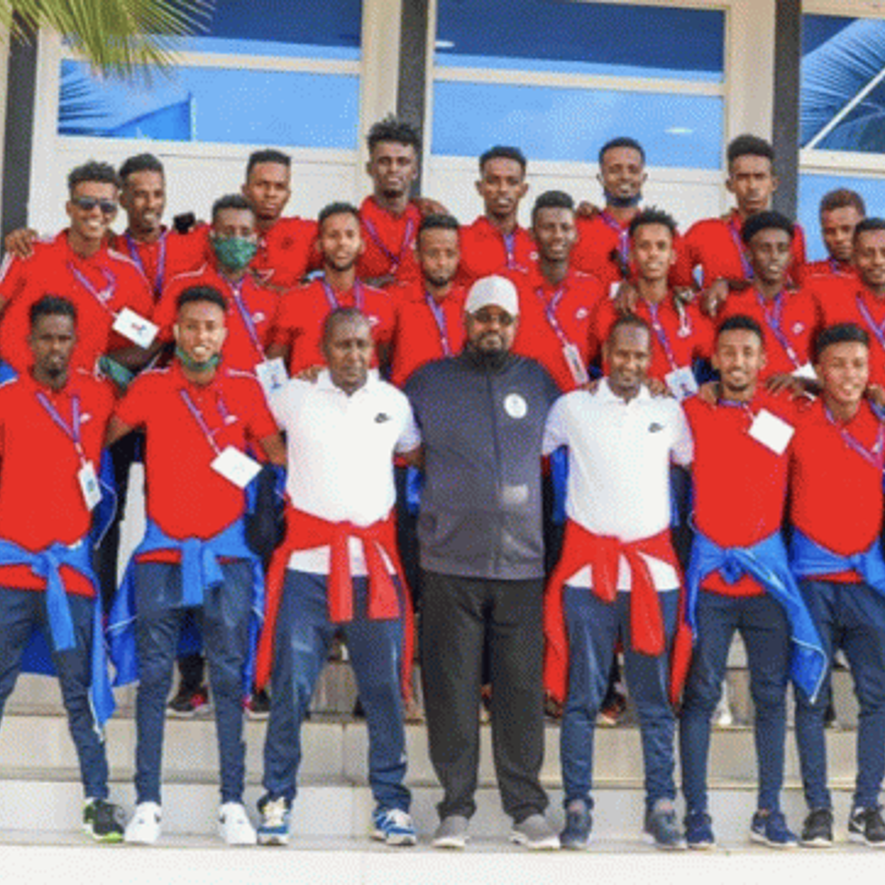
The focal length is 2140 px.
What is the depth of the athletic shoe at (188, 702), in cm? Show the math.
Opposite edges: (168, 708), (209, 696)
True size across the line of sight ~ 16.1 cm
Size in the image = sqrt((209 - 168)**2 + (708 - 696)**2) = 43 px
Depth = focal length * true size / size in the image = 2140 * 16.1 / 43 = 801.3 cm
